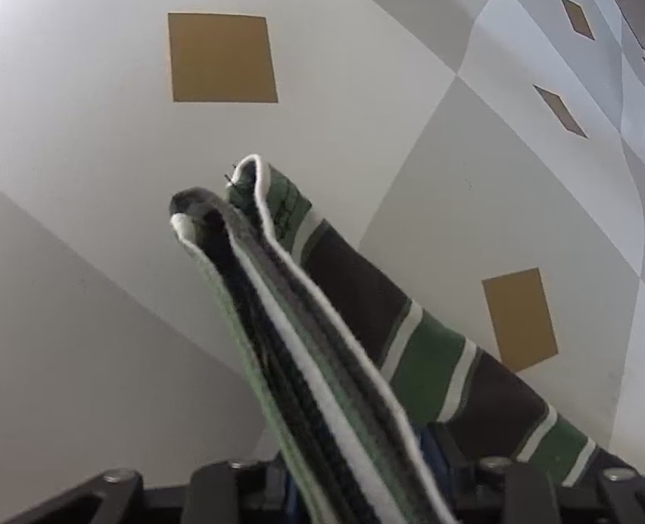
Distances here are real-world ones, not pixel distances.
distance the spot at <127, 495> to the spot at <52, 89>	13.6 centimeters
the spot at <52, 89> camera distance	16.5 centimeters
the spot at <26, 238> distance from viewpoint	14.6 centimeters
